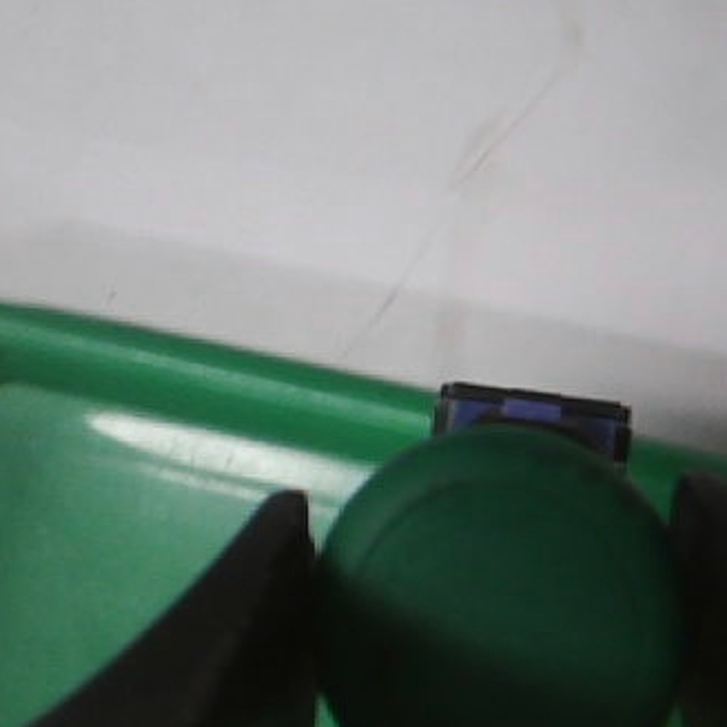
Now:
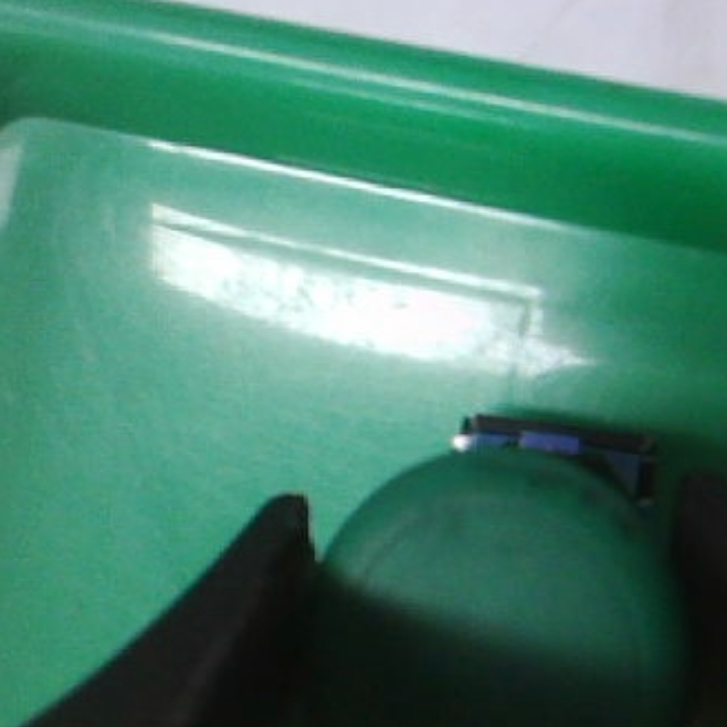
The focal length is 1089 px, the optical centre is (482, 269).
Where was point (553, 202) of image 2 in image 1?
[358, 452]
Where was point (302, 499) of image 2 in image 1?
on the gripper
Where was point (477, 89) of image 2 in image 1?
[303, 391]
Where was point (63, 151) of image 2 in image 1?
[34, 406]
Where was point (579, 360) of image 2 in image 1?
hidden
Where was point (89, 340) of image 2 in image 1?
[46, 536]
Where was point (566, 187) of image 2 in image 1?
[363, 446]
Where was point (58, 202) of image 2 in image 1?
[29, 441]
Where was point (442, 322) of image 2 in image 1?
hidden
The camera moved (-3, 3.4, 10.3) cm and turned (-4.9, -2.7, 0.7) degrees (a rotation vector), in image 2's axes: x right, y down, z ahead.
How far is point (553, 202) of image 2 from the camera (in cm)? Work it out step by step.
In image 1: (358, 452)
Lens distortion: small
Corrected for the turn = (358, 452) rotated by (4.9, 2.7, -0.7) degrees = (412, 358)
Disparity in y = 358 - 202 = 156 px
Pixels from centre = 358 - 269 = 89 px
Depth = (focal length × move down - pixels from centre × move ahead) / disparity = (1089 × 3.4 - 89 × 10.3) / 156 = (3702.6 - 916.7) / 156 = 2785.9 / 156 = 17.9 cm
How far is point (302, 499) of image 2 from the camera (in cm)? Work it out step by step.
In image 1: it moves with the camera, so can't triangulate
Depth ≈ 11.2 cm
